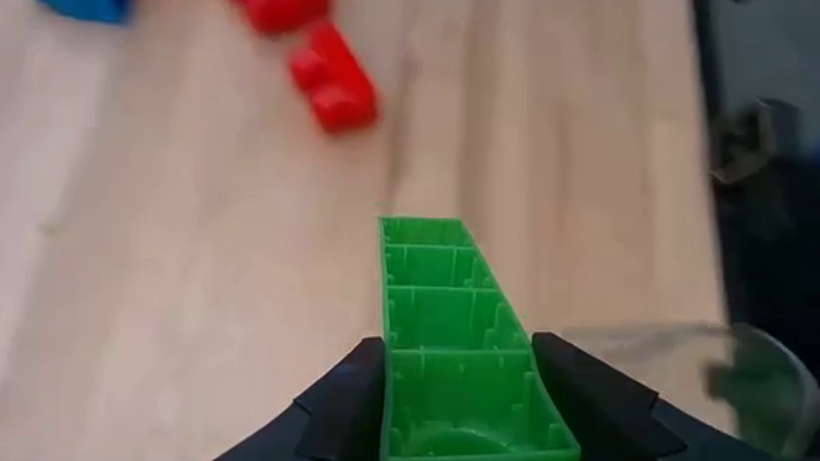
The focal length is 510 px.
Width across the red block @ (328, 73), please.
a: 26 millimetres
b: 40 millimetres
=> b
Looking at this picture, how long is the red block @ (328, 73)?
a: 63 millimetres
b: 129 millimetres
=> a
From where the camera stands, is the green block @ (494, 413) or the red block @ (328, 73) closer?
a: the red block
b: the green block
=> b
